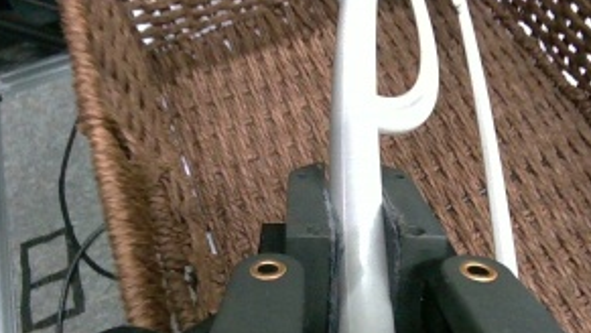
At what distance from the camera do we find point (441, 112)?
0.282 metres

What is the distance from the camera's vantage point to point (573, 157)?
0.856 feet

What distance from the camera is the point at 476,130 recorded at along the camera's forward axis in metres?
0.273

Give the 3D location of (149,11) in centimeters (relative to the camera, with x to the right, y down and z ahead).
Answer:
(-9.4, -10.0, 28.8)

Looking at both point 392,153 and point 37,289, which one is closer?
point 392,153

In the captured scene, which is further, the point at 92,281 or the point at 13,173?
the point at 13,173

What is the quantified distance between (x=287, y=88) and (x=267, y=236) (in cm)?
22.0

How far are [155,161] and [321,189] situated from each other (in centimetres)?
13.1

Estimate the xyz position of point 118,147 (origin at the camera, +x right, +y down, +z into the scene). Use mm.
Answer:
(-65, -7, 165)

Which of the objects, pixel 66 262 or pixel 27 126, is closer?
pixel 66 262

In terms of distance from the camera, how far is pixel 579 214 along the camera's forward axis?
0.799 feet

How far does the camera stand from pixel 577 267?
0.230 meters

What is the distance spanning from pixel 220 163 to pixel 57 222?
0.910 meters

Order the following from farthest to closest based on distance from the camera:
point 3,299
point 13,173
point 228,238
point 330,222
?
point 13,173
point 3,299
point 228,238
point 330,222

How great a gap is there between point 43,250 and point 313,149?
93.9cm

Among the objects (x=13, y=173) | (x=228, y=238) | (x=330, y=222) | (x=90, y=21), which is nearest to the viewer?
(x=330, y=222)

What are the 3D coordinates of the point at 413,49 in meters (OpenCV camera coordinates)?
(0.083, -0.082, 0.309)

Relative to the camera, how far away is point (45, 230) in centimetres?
101.4

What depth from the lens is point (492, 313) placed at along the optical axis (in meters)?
0.061

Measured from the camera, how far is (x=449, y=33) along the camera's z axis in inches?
12.24

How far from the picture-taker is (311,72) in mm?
304

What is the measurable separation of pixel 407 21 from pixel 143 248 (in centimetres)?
25.9

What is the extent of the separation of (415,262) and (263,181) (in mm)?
191
